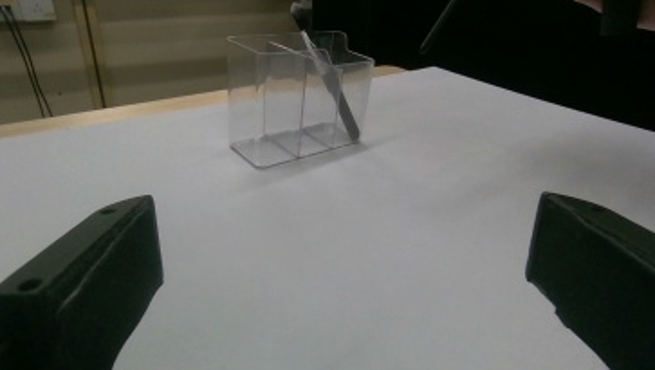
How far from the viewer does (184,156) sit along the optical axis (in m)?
0.348

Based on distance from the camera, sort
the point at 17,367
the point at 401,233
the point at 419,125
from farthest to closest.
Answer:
the point at 419,125
the point at 401,233
the point at 17,367

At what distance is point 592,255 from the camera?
7.0 centimetres

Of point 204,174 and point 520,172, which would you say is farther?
point 520,172

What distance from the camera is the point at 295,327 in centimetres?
20.5

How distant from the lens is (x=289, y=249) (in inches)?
10.11

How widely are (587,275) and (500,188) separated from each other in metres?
0.310

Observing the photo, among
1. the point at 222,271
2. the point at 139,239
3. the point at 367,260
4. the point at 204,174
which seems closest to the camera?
the point at 139,239

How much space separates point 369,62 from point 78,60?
127.6 centimetres

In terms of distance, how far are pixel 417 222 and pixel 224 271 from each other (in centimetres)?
14.8

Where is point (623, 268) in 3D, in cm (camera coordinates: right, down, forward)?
(4.6, 1.3, 6.4)

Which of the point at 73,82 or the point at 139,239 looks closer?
the point at 139,239

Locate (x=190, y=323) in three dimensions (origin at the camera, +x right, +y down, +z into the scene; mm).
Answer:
(-71, 72, 199)

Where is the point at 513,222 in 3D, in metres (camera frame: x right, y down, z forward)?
(0.144, 0.030, 0.313)

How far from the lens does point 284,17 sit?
1.717 meters

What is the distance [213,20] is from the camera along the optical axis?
1508 millimetres

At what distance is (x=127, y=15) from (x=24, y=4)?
0.968 feet

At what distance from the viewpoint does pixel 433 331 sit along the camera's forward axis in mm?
214

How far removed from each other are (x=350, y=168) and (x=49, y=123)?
345 millimetres

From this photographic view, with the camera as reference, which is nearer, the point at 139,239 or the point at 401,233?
the point at 139,239

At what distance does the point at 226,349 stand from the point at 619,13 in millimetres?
383

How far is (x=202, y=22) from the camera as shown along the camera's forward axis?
4.859 ft

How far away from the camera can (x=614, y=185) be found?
389 millimetres
